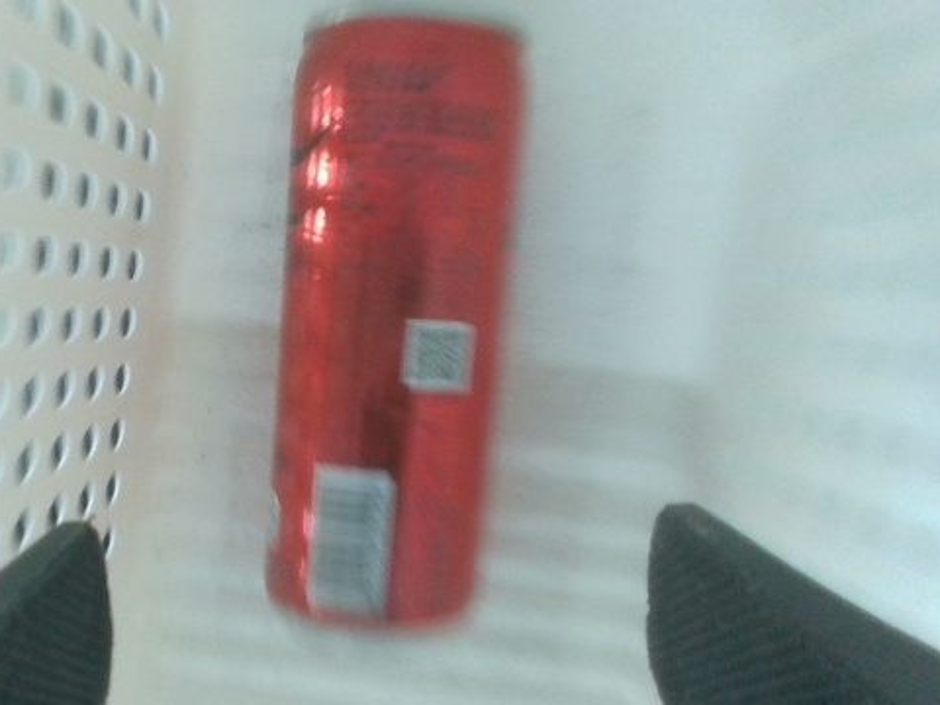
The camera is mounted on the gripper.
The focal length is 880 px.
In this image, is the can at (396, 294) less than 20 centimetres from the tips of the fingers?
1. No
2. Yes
2
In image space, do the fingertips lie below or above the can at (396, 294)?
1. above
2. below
2
